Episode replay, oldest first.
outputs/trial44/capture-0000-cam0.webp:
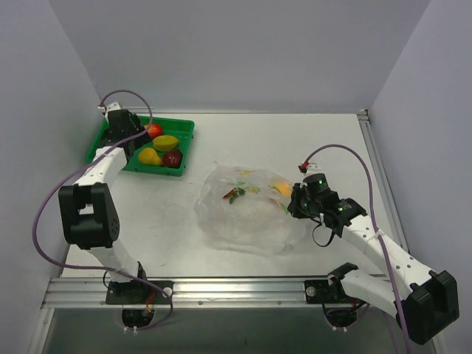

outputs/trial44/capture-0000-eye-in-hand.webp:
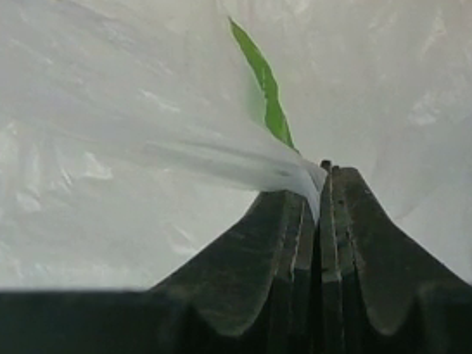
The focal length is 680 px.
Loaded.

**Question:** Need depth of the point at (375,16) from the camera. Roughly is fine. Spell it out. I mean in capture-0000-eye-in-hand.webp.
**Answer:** ten inches

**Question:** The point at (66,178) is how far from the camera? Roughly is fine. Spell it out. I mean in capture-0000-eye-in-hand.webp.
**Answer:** thirteen inches

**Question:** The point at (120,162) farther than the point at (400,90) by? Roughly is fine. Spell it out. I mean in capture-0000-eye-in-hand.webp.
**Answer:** two inches

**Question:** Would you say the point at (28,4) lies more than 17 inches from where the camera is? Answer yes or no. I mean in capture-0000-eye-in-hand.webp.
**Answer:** no

